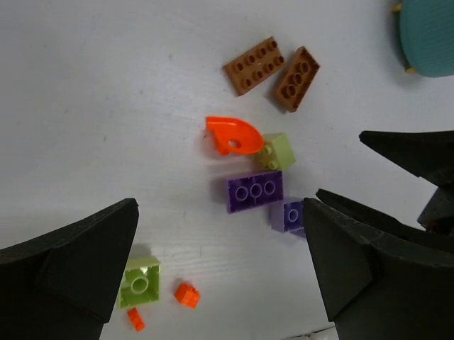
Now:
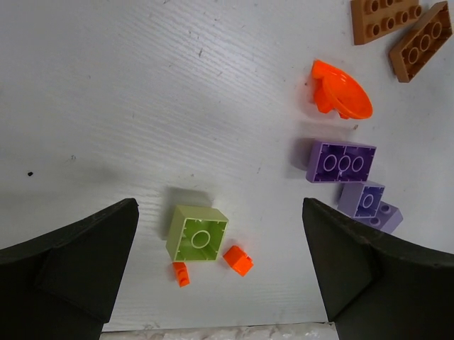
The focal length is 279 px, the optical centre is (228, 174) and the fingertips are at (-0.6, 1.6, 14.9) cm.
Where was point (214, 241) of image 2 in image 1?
[154, 284]
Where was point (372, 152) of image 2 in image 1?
[279, 175]
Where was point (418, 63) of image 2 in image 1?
[299, 94]
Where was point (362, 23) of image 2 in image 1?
[235, 80]
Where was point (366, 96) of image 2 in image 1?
[257, 132]
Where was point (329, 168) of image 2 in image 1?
[243, 197]
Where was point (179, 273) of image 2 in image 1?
[132, 319]
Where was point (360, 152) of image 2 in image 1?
[268, 177]
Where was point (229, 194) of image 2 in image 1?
[163, 240]
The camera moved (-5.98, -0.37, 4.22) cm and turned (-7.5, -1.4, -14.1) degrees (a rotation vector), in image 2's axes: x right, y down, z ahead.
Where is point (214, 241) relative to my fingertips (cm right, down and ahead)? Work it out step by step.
Same point in image 1: (154, 284)
Lens distortion: small
With the camera's turn undone = (154, 284) rotated by (7.5, 1.4, 14.1) degrees = (145, 224)
Disparity in x = 145 - 214 = -69 px
Pixels from centre = 145 - 228 = -83 px
Depth = (focal length · move right - pixels from centre · move ahead) / disparity = (279 · (-5.98) - (-83) · 4.22) / (-69) = (-1668.42 - (-350.26)) / (-69) = -1318.16 / (-69) = 19.1 cm
Right of the camera = (x - centre x) · depth / focal length = (214 - 228) · 19.1 / 279 = -1.0 cm
Down from the camera = (y - centre y) · depth / focal length = (241 - 174) · 19.1 / 279 = 4.6 cm
From the fingertips = (right, down, depth) - fingertips = (-1.0, 4.6, 19.1) - (-0.6, 1.6, 14.9) = (-0.4, 3.0, 4.2) cm
Between the fingers? no
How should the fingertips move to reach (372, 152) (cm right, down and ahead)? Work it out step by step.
Same point in image 1: (279, 175)
Lens distortion: small
With the camera's turn undone = (279, 175) rotated by (7.5, 1.4, 14.1) degrees = (289, 152)
Disparity in x = 289 - 372 = -83 px
Pixels from centre = 289 - 228 = 61 px
Depth = (focal length · move right - pixels from centre · move ahead) / disparity = (279 · (-5.98) - 61 · 4.22) / (-83) = (-1668.42 - 257.42) / (-83) = -1925.84 / (-83) = 23.2 cm
Right of the camera = (x - centre x) · depth / focal length = (372 - 228) · 23.2 / 279 = 12.0 cm
Down from the camera = (y - centre y) · depth / focal length = (152 - 174) · 23.2 / 279 = -1.8 cm
From the fingertips = (right, down, depth) - fingertips = (12.0, -1.8, 23.2) - (-0.6, 1.6, 14.9) = (12.6, -3.4, 8.3) cm
Between the fingers? no
